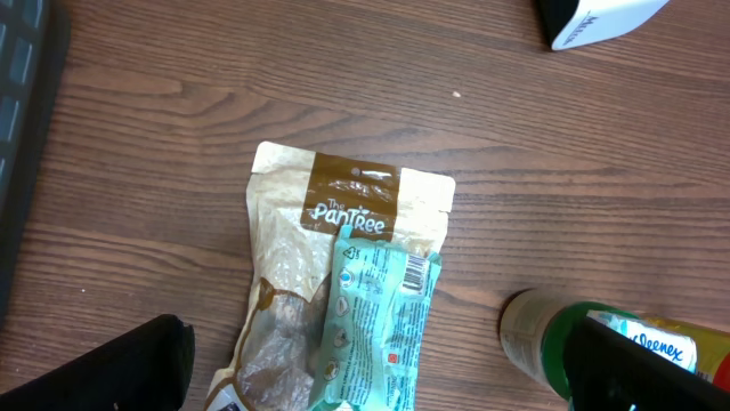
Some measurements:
Prompt: Euclidean distance to the gripper's fingertips: which is larger, that of the teal packet seen at <383, 277> or that of the bottle seen at <541, 315>? Name the object.
Response: The bottle.

Prompt: Which horizontal direction in the frame should the gripper slide to get away from the green lid seen at <551, 365>?
Response: Left.

Prompt: Which way in the image, up or down, should the robot move the teal packet seen at <383, 277> to put it at the green lid seen at <551, 365>?
Response: Down.

Prompt: Is 2.6 inches of forward travel too little to carry the fingertips to the point where they line up with the green lid seen at <551, 365>? Return a boolean.
Response: True

